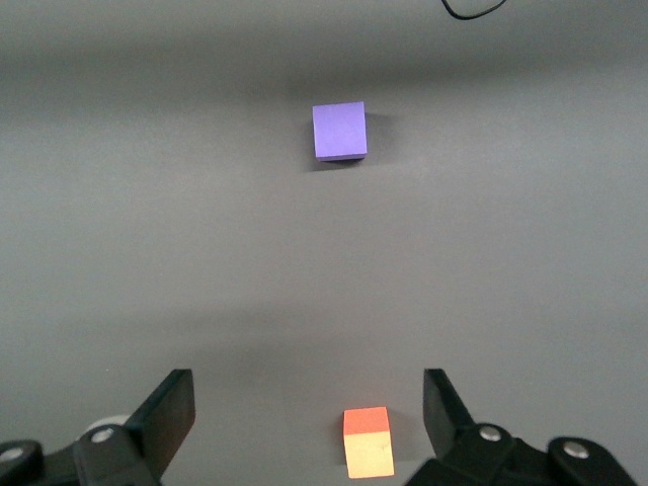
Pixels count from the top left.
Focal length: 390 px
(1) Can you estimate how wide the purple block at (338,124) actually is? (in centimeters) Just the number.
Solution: 6.2
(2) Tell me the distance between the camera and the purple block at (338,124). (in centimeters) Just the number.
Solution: 46.6
